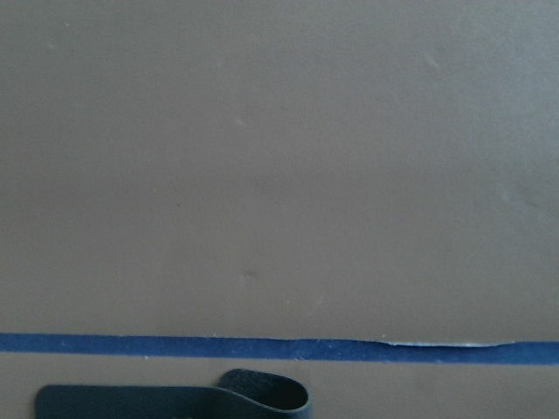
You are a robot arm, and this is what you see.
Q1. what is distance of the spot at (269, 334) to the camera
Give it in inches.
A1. 7.5 in

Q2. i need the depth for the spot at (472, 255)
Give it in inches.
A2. 7.0 in

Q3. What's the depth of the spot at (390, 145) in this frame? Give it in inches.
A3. 7.2 in

